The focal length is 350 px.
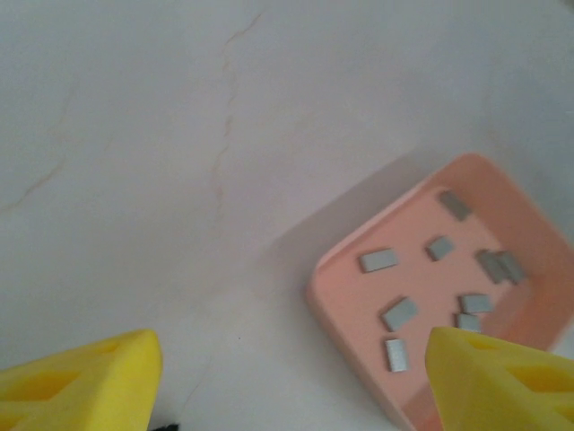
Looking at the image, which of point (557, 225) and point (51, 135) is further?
point (557, 225)

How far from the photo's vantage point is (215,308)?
0.22 metres

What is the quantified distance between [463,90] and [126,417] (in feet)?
1.29

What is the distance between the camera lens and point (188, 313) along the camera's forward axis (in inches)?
8.59

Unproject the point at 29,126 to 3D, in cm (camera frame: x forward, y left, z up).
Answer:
(24.0, 17.8, 6.1)

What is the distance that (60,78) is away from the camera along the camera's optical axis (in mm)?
259

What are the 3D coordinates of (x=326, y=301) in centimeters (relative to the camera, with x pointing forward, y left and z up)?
(23.9, -2.7, -5.8)

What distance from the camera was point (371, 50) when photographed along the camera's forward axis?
34.8 centimetres

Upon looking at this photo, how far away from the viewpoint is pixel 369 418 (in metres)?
0.22

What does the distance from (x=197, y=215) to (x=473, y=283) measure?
215 millimetres

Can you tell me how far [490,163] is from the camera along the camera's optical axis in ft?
0.87

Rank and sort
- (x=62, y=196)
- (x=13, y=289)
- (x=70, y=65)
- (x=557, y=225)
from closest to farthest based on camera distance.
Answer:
(x=13, y=289) → (x=62, y=196) → (x=70, y=65) → (x=557, y=225)

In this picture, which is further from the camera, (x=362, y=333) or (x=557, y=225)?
(x=557, y=225)

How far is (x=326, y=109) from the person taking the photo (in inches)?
12.04

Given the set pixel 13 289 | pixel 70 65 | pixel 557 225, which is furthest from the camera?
pixel 557 225

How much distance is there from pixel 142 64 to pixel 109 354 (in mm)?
265

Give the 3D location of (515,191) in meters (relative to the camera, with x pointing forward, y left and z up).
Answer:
(0.263, -0.171, 0.017)

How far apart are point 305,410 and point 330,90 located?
25.4cm

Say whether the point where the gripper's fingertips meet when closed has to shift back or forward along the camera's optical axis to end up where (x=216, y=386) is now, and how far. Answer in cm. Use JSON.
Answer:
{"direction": "forward", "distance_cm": 11.3}

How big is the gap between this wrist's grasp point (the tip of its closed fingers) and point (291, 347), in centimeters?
14.0

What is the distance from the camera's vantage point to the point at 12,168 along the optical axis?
22.7 centimetres

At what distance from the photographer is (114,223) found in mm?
229

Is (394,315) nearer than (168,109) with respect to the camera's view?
Yes

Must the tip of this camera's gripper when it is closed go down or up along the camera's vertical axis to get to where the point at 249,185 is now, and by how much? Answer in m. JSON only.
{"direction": "up", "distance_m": 0.057}

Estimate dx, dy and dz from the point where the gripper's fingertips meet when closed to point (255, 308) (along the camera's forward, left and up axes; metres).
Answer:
(0.135, 0.023, -0.026)

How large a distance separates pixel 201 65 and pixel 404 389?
0.946ft

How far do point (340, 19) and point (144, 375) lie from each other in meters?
0.37
